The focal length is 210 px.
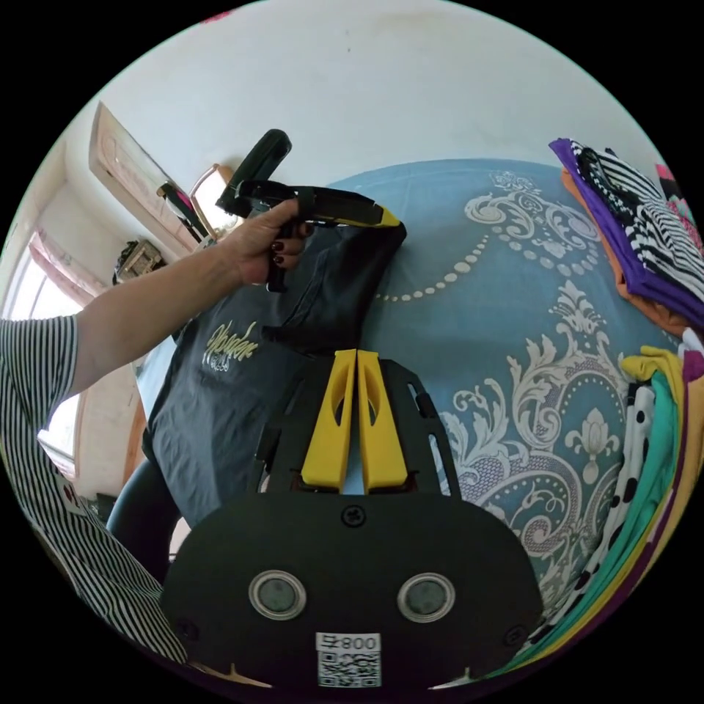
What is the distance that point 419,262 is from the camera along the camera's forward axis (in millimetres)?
277

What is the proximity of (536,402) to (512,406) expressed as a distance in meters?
0.026

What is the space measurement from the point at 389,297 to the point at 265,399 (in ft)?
0.731

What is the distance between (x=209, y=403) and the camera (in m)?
0.322

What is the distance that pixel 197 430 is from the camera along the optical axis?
31.5cm

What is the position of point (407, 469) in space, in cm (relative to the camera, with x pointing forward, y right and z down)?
(6.2, 1.8, 3.7)

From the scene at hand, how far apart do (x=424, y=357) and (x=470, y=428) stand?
3.42 inches

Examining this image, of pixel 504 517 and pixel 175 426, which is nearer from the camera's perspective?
pixel 504 517

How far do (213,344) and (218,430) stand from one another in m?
0.247

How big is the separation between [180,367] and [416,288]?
0.671 metres

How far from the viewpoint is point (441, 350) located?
0.207 m

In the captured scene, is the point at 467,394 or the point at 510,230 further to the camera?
the point at 510,230

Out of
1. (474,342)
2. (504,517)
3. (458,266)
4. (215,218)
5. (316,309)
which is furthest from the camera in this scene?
(215,218)

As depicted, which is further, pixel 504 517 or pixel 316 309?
pixel 316 309

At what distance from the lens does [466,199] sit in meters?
0.299

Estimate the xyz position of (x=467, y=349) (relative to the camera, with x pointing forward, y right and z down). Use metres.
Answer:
(0.195, 0.118, -0.009)

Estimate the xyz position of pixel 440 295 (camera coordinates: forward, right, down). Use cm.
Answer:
(23.7, 10.8, -7.7)

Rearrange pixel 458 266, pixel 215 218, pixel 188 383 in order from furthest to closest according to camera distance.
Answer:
pixel 215 218
pixel 188 383
pixel 458 266

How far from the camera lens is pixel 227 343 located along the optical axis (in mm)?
401

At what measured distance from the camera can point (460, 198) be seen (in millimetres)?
307

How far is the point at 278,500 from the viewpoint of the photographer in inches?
1.84

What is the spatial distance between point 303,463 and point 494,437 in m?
0.170

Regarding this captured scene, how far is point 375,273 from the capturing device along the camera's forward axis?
0.270m
